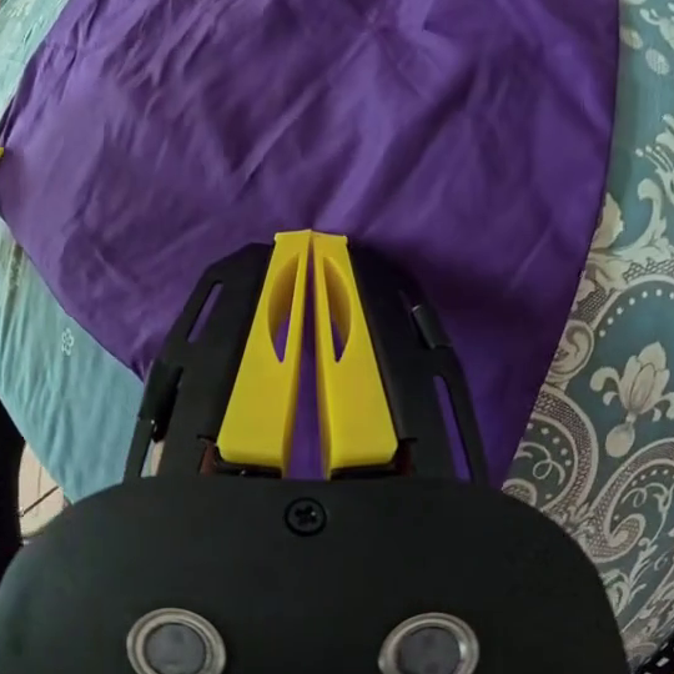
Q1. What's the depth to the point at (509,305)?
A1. about 17.3 cm

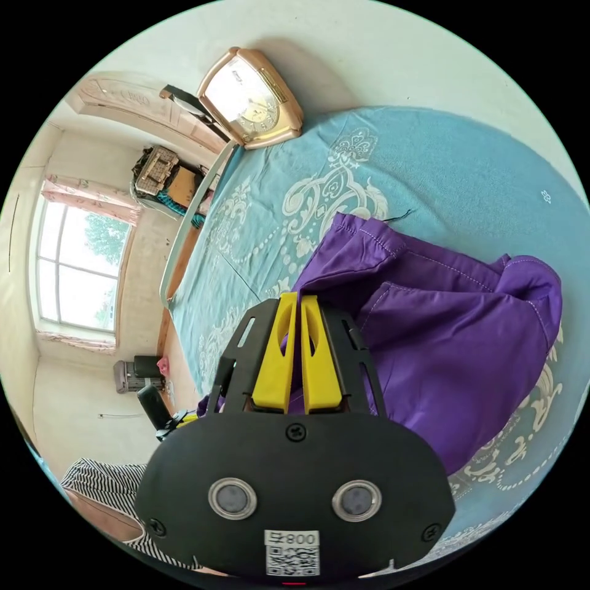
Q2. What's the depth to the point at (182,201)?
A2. about 169.1 cm

